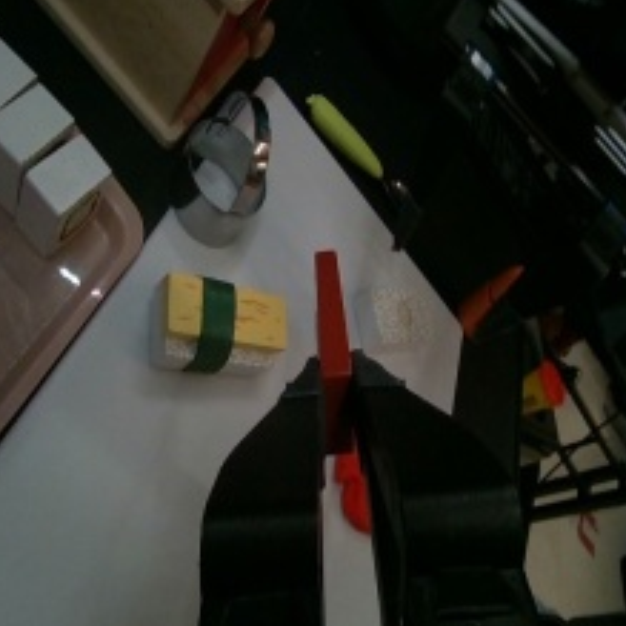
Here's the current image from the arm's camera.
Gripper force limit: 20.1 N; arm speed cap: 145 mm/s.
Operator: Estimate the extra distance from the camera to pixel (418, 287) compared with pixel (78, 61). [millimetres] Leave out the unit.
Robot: 150
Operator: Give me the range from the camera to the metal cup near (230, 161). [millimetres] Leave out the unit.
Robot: 329
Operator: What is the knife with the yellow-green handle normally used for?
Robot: Cutting food
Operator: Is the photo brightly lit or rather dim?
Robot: The photo is rather dim, with deep shadows in the dark areas.
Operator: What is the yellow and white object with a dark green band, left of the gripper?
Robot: It looks like a toy piece of egg sushi.
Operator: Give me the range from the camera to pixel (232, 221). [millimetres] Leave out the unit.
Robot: 289
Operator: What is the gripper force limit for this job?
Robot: The gripper force limit is 20.1 N.
